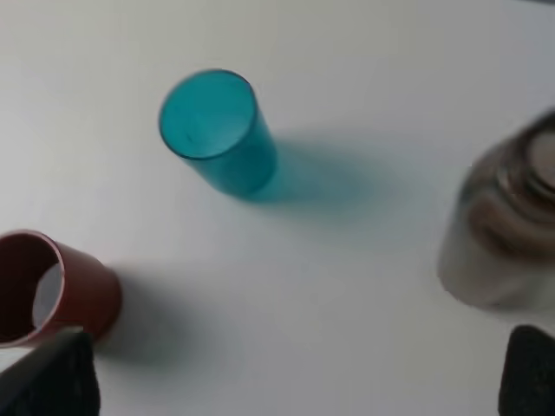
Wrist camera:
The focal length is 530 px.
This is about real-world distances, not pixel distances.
Input: What's the straight distance from the spot at pixel column 261, row 157 over to the spot at pixel column 429, row 213?
Output: 0.136 metres
Input: Between the spot at pixel column 198, row 28 and the spot at pixel column 429, row 213, what's closest to the camera?
Output: The spot at pixel column 429, row 213, I think.
Input: How far apart are the spot at pixel column 390, row 260 and the spot at pixel column 274, row 169 in real space, point to point?
Output: It comes to 0.120 metres.
Input: What depth does the camera see the spot at pixel column 261, row 157 at?
Output: 0.400 metres, roughly.
Input: Give me the depth of the spot at pixel column 290, row 277.
Output: The camera is 0.412 metres from the spot at pixel column 290, row 277.
Input: Tell me the distance from the viewpoint to the spot at pixel column 252, row 294.
Output: That's 0.415 metres.
Input: Depth reading at the spot at pixel column 390, row 260?
Output: The spot at pixel column 390, row 260 sits about 0.401 metres away.
Input: How much distance separates the camera from the spot at pixel column 274, row 169?
Output: Close to 0.438 metres.
